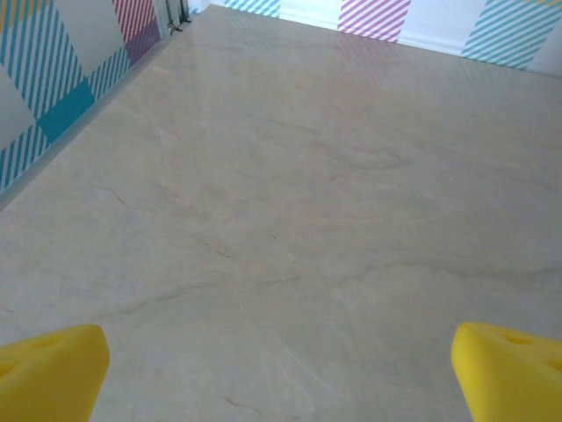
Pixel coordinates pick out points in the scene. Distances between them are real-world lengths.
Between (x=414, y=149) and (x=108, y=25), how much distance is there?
0.40m

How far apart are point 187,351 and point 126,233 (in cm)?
10.9

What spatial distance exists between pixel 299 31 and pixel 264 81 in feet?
0.46

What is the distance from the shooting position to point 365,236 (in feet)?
0.95

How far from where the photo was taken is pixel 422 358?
23.3cm

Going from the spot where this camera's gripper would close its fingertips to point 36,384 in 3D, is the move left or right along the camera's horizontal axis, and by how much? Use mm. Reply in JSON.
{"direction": "left", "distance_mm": 48}

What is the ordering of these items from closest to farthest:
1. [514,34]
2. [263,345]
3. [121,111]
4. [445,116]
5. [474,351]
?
[474,351] → [263,345] → [121,111] → [445,116] → [514,34]

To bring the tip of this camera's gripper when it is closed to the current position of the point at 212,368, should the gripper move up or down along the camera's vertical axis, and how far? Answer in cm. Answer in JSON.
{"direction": "down", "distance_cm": 6.6}

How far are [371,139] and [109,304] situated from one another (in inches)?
11.30

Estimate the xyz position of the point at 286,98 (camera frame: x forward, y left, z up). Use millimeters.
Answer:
(395, -12, 130)

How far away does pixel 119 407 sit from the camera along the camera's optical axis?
0.673 feet

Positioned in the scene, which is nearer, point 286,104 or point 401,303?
point 401,303

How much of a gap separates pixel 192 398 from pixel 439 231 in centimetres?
23.2

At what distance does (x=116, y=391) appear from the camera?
0.21 metres

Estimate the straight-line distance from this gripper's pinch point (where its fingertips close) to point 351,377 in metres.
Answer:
0.16

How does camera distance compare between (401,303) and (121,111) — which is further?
(121,111)

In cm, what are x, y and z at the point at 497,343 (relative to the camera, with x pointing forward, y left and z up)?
(7.6, -4.9, -2.9)

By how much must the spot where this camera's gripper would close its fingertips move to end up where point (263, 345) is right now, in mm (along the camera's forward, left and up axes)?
(139, 9, -55)

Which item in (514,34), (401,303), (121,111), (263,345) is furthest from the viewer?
(514,34)

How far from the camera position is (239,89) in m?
0.40

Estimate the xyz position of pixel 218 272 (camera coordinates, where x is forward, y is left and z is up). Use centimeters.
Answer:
(26.1, 4.4, -4.5)

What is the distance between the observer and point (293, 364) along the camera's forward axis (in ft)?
0.74

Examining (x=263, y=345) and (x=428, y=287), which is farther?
(x=428, y=287)

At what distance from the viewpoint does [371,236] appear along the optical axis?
0.949 ft

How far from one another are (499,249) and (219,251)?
0.769ft

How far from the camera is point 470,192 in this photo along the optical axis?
32.5cm

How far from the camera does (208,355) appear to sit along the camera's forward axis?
0.23 meters
